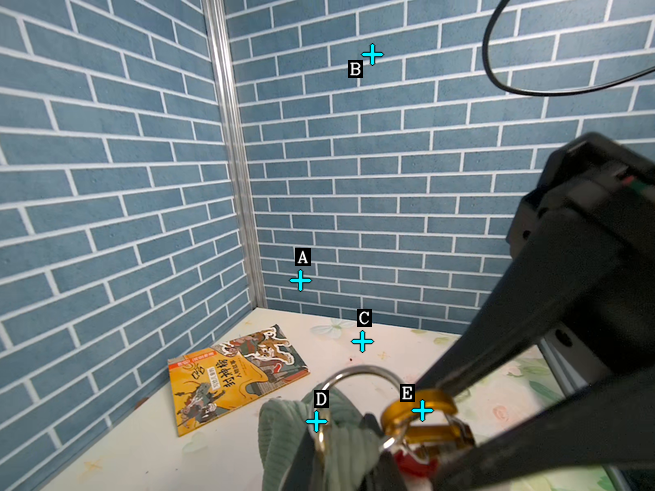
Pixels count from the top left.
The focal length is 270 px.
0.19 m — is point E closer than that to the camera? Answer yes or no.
Yes
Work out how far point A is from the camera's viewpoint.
Approximately 0.781 m.
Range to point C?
0.612 m, roughly.
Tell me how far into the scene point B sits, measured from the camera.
Somewhere near 0.578 m.
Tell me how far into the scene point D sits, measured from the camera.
It's 0.084 m away.
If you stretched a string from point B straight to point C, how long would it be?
~0.569 m
